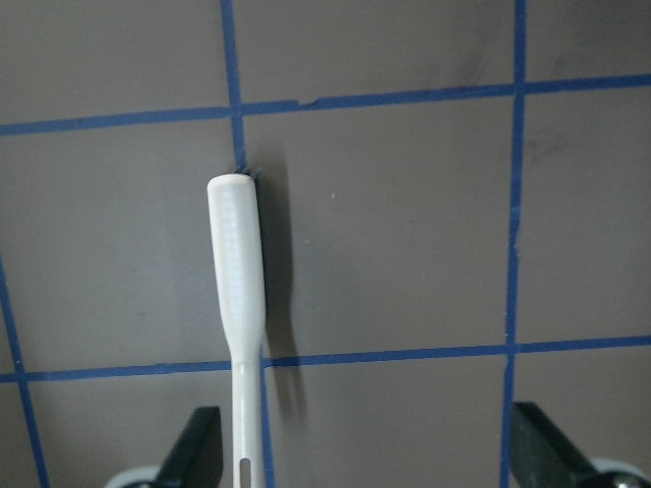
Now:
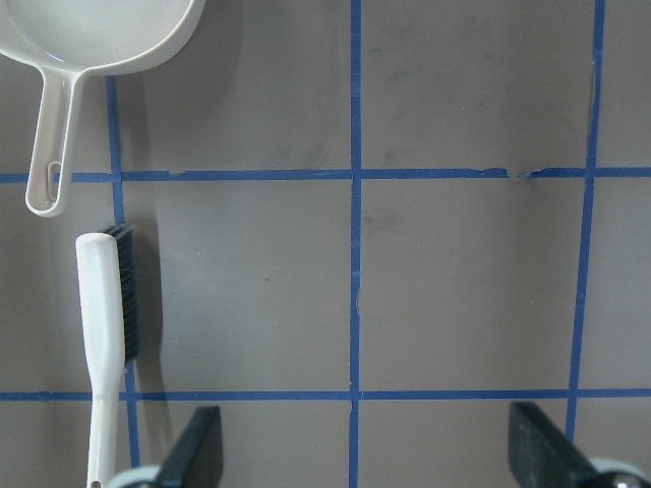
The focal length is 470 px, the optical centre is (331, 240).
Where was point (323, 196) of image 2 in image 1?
[479, 119]
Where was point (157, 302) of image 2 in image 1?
[286, 255]
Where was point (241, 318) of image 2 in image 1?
[383, 269]
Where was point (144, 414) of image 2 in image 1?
[275, 382]
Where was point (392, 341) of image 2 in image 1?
[556, 285]
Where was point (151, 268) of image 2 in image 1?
[278, 217]
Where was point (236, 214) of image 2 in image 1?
[376, 146]
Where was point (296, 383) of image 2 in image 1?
[446, 339]
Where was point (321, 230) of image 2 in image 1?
[477, 160]
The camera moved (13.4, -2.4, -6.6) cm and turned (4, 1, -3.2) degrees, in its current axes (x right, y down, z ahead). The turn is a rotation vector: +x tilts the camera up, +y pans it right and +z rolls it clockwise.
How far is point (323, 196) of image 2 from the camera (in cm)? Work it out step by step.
In image 1: (479, 119)
Lens distortion: small
Corrected for the turn = (479, 119) rotated by (-4, -1, 3.2) degrees = (473, 162)
Parallax in x = 473 - 323 = 150 px
Pixels from centre = 473 - 331 = 142 px
Depth = (focal length * move right - pixels from centre * move ahead) / parallax = (470 * 13.4 - 142 * (-6.6)) / 150 = (6298 - (-937.2)) / 150 = 7235.2 / 150 = 48.2 cm
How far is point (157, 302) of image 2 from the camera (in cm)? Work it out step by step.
In image 1: (286, 255)
Lens distortion: small
Corrected for the turn = (286, 255) rotated by (-4, -1, 3.2) degrees = (276, 285)
Parallax in x = 276 - 157 = 119 px
Pixels from centre = 276 - 331 = -55 px
Depth = (focal length * move right - pixels from centre * move ahead) / parallax = (470 * 13.4 - (-55) * (-6.6)) / 119 = (6298 - 363) / 119 = 5935 / 119 = 49.9 cm
